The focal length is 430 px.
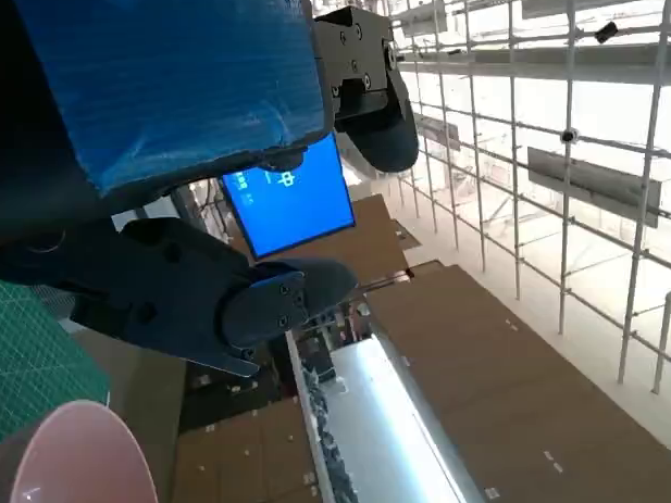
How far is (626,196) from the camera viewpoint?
270.4 cm

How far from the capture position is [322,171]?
1.157 m

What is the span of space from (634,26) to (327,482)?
2.919 meters

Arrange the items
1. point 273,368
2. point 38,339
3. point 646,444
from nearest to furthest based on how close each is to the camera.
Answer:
point 38,339 → point 646,444 → point 273,368

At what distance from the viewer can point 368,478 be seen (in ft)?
7.812

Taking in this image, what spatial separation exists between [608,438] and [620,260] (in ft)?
4.215

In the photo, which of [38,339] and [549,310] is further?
[549,310]

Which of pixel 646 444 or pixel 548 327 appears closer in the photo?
pixel 646 444

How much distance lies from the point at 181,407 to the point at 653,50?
3388 millimetres

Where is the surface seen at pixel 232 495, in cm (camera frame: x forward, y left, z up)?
(211.1, 51.9, -122.9)

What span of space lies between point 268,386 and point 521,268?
242.2 centimetres

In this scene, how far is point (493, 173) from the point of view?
397.0 centimetres

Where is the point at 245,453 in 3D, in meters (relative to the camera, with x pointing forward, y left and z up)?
(2.316, 0.495, -1.110)

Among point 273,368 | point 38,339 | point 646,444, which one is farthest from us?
point 273,368

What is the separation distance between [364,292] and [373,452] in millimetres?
1385

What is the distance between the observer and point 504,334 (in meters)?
2.959

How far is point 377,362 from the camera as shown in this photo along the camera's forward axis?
3.205 meters

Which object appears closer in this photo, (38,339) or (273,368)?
(38,339)

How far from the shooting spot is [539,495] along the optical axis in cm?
197.3

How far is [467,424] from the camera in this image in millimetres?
2367

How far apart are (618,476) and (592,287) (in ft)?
4.906

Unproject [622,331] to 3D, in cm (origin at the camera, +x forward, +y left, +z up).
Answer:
(290.3, -197.5, -55.4)

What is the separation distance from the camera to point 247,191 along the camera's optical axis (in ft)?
3.726
